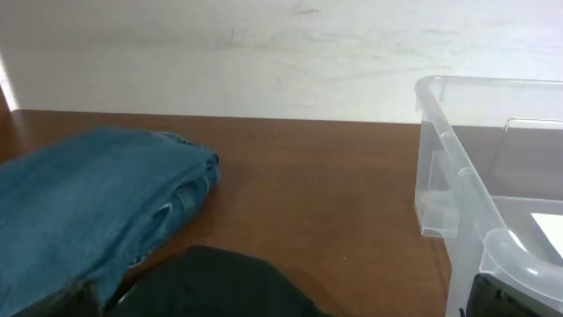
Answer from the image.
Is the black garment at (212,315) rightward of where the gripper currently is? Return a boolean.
false
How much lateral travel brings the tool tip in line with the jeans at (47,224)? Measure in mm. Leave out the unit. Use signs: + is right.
-192
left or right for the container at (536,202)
right
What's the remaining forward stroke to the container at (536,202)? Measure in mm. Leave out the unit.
281
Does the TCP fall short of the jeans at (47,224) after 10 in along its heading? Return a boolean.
false
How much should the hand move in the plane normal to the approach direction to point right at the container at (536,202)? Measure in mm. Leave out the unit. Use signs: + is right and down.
(272, 147)
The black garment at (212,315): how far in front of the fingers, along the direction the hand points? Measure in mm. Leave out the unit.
108
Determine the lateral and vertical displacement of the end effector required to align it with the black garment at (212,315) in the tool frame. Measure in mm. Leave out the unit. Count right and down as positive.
(-49, 128)
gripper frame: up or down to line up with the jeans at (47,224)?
down
